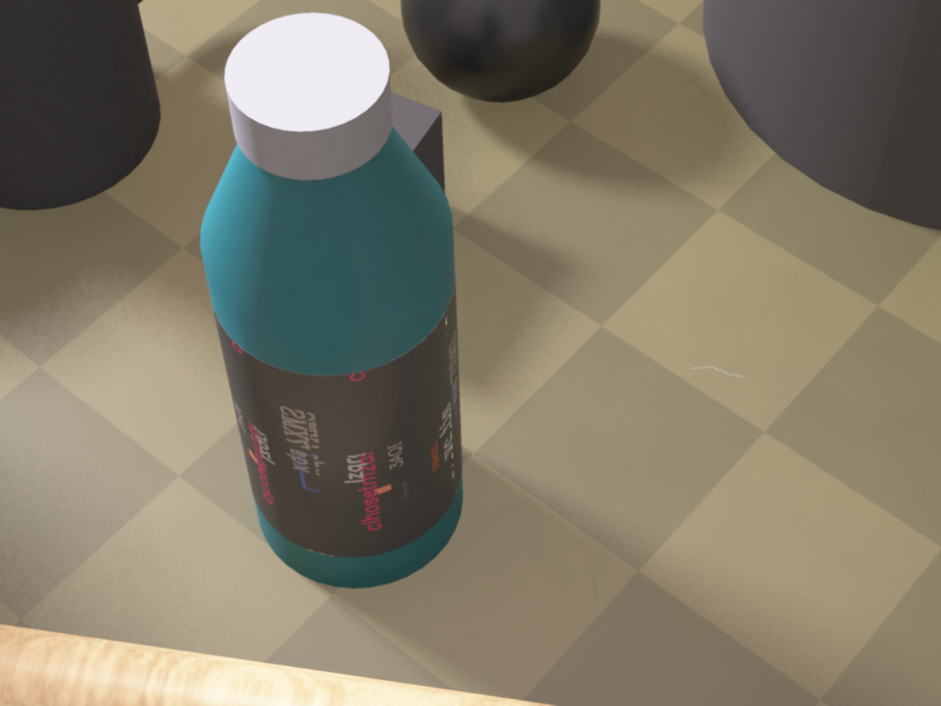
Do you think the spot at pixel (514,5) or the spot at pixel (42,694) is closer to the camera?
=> The spot at pixel (42,694)
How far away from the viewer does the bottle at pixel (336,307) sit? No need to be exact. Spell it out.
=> Fourteen inches
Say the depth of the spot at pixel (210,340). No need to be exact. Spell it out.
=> Nineteen inches
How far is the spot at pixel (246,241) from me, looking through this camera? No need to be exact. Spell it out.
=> Fourteen inches
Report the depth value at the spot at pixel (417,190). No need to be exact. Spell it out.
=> Fourteen inches
